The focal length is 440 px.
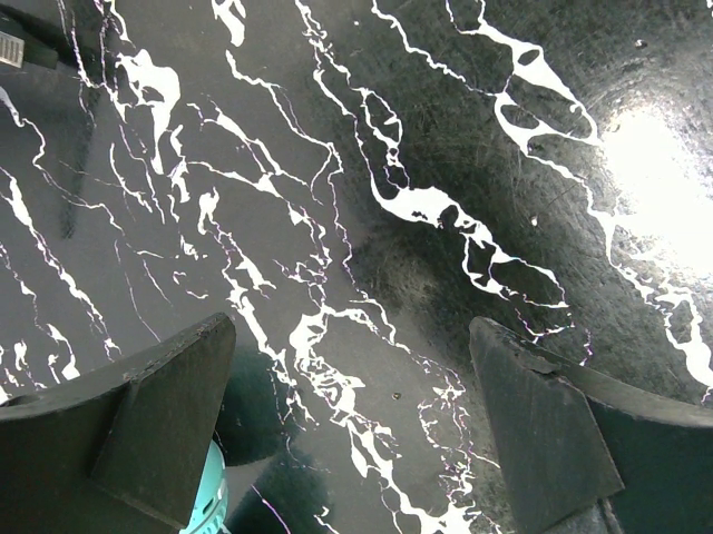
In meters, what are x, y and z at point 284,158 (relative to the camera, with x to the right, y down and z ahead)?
(-0.032, -0.049, 0.189)

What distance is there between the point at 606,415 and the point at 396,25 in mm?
150

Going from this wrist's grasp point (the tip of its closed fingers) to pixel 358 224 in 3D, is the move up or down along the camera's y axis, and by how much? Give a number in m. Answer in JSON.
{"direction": "up", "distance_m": 0.039}

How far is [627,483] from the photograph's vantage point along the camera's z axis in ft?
0.215

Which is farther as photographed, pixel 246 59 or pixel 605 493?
pixel 246 59

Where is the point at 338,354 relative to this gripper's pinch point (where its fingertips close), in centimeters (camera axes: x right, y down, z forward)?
(-0.7, 1.9, 5.2)

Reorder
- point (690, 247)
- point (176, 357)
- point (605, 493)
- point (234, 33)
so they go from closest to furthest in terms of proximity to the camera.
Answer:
point (605, 493), point (176, 357), point (690, 247), point (234, 33)

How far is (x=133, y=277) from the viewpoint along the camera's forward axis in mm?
236

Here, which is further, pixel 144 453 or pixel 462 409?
pixel 462 409

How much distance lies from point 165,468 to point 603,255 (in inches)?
5.98

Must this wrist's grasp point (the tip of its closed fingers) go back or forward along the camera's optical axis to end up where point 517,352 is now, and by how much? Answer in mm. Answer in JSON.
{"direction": "back", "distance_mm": 38}

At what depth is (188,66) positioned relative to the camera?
0.644ft

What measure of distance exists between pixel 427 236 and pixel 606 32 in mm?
90

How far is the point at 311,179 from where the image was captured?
0.187 metres

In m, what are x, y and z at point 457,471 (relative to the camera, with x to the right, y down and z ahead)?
(0.044, 0.090, 0.193)

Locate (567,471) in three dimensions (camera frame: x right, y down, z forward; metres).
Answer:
(0.041, 0.039, 0.084)

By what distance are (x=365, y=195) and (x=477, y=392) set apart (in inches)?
3.73

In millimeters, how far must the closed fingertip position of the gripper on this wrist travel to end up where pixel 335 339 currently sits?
53

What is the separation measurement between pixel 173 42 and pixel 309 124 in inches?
3.07

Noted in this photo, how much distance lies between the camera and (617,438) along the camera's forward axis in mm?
68

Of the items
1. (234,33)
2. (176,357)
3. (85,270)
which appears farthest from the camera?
(85,270)

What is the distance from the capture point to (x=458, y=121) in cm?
16.2

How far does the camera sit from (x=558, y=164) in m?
0.153

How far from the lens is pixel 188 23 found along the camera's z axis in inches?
7.55

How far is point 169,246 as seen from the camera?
0.222 metres
